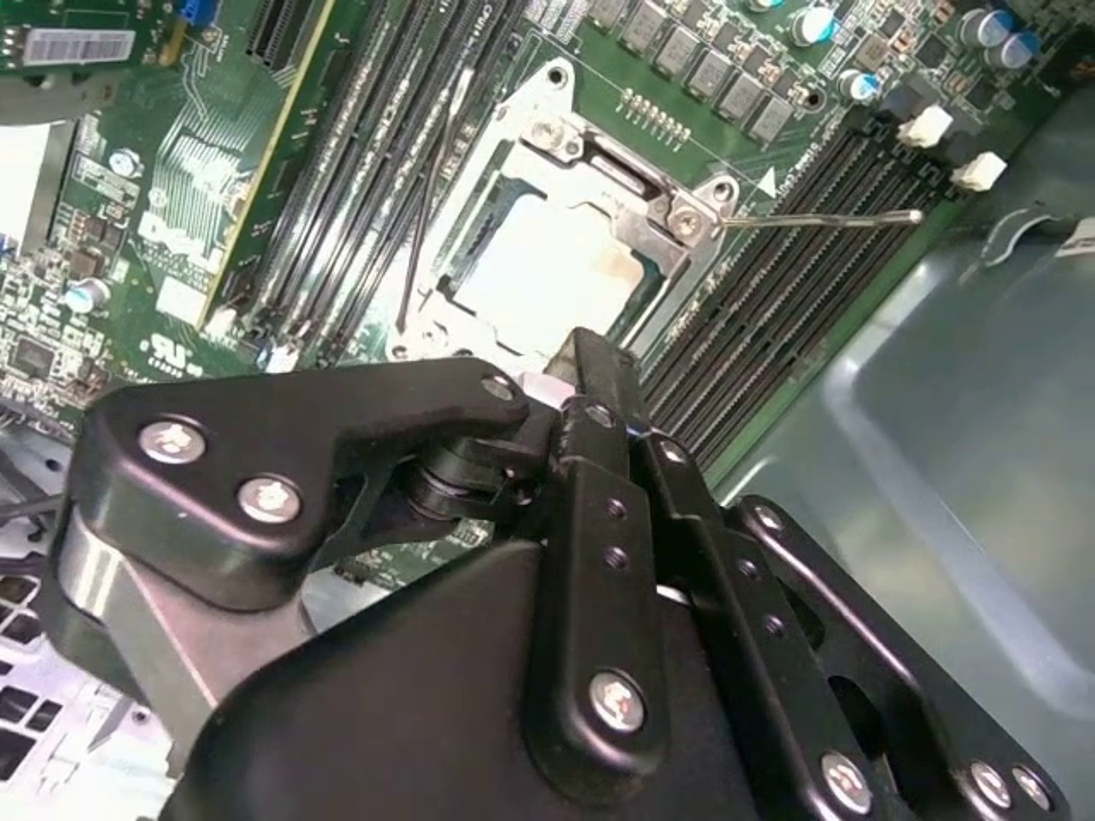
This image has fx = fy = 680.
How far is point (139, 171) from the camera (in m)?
0.196
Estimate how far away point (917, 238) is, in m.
0.202
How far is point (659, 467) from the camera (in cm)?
12.3
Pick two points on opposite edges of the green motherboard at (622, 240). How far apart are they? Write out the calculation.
True span ≈ 26.9 cm
Edge pixels: (50, 240), (933, 240)
Span in pixels = 933 − 50 = 883 px
